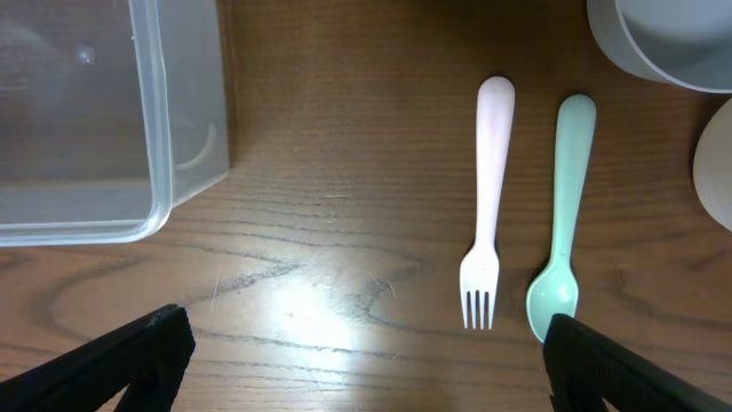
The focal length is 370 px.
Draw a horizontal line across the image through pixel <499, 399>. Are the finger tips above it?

Yes.

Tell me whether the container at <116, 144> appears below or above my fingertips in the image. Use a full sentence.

In the image, the container at <116, 144> is above the fingertips.

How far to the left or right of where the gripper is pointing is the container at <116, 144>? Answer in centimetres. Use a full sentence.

The sideways correction needed to align the end effector with the container at <116, 144> is 16.3 cm to the left.

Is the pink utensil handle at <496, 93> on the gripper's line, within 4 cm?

No.

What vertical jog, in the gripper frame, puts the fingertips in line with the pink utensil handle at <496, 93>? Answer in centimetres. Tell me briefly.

The gripper should go 4.0 cm up.

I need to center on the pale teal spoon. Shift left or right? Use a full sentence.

Horizontally, the pale teal spoon is offset from the gripper to the right.

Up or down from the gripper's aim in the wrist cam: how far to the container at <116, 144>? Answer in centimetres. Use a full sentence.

For the arm to point straight at the container at <116, 144>, its up/down shift in the gripper's own frame is 0.7 cm up.

